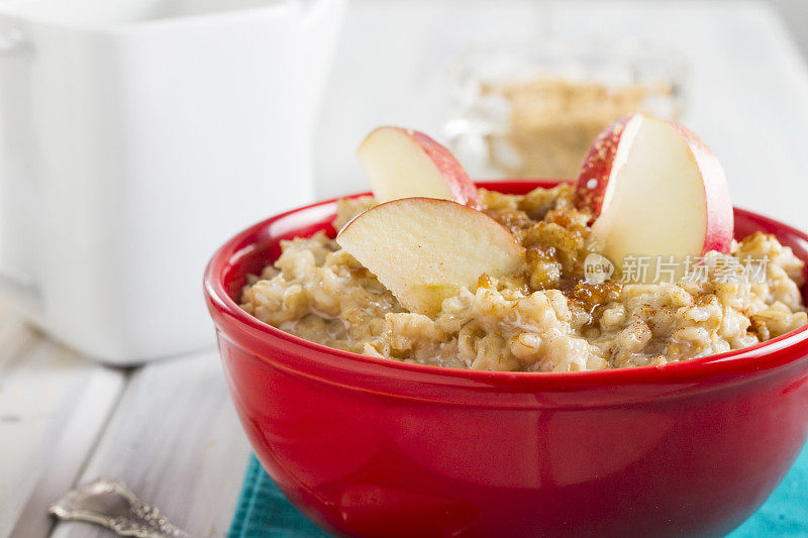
Input: Camera-to-apple slice located at [429, 248] range in mm?
Output: Around 396 mm
Input: Would the apple slice located at [429, 248] make it through a 20 mm-wide passage? (Y/N)
Output: N
